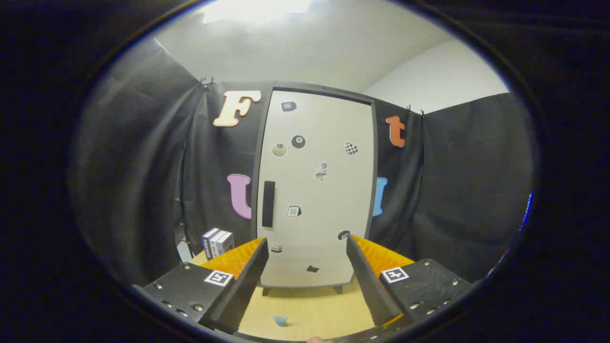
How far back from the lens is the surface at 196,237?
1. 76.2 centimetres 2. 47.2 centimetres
1. 76.2 centimetres
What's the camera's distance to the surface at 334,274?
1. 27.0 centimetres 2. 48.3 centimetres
2. 48.3 centimetres
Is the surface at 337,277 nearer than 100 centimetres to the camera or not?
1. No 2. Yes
2. Yes
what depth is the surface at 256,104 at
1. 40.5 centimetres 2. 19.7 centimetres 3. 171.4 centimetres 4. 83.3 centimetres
4. 83.3 centimetres
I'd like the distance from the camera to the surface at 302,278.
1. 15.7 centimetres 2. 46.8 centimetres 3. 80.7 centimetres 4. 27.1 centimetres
2. 46.8 centimetres
